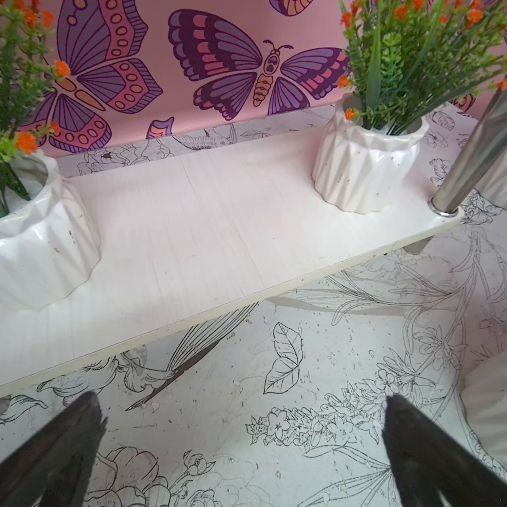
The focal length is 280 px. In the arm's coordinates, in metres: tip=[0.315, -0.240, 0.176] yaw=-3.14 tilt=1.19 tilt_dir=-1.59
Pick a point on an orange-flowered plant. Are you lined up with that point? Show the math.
Orange-flowered plant: pixel (421, 58)
Spot straight below the gripper: (231, 468)
Gap right in the image ≈ 0.126 m
Gap up in the image ≈ 0.204 m
Image right, in the arm's axes = (cos(yaw), sin(yaw)) = (cos(-3.14), sin(-3.14)) = (-1.000, -0.002)
Image up, in the arm's axes = (-sin(yaw), cos(yaw)) = (0.002, -1.000)
Move = gap right * image right + gap up * image up = 0.126 * (-1.000, -0.002) + 0.204 * (0.002, -1.000) = (-0.126, -0.204) m
Goal = tip + move = (0.315, -0.240) + (-0.126, -0.204) = (0.189, -0.444) m
Length of the move = sqrt((-0.126)^2 + (-0.204)^2) = 0.240 m
Lined up (within 0.02 m)? 0.240 >= 0.02, so no
